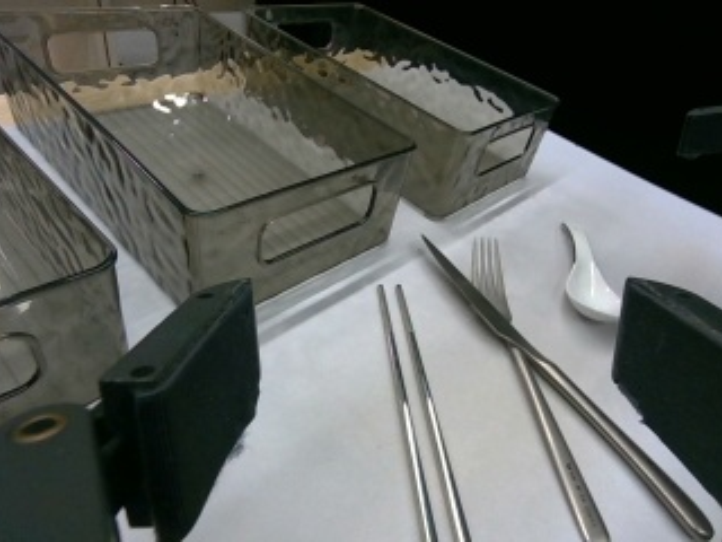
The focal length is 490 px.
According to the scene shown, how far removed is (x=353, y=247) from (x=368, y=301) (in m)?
0.039

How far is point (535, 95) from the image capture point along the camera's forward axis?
43.2 cm

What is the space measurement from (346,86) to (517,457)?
299 mm

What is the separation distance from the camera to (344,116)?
345mm

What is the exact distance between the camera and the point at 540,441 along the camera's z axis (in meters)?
0.246

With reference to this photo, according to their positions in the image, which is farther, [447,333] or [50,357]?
[447,333]

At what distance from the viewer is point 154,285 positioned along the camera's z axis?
0.285 m

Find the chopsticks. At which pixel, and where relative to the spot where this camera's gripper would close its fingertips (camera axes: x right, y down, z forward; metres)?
(420,369), offset (0.015, 0.047, 0.157)

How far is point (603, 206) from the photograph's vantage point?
0.449m

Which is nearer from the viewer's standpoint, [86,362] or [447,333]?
[86,362]

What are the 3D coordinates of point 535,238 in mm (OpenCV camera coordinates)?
(143, -27, 389)

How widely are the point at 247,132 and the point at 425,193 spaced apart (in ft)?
0.553

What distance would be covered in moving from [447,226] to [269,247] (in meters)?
0.141

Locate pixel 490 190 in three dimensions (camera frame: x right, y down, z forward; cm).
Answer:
(11.4, -7.0, 42.1)

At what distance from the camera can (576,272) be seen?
1.128 feet

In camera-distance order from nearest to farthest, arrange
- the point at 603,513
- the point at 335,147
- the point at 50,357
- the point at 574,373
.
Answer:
1. the point at 50,357
2. the point at 603,513
3. the point at 574,373
4. the point at 335,147

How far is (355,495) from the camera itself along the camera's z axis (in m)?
0.213

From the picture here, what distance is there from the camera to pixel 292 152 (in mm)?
403
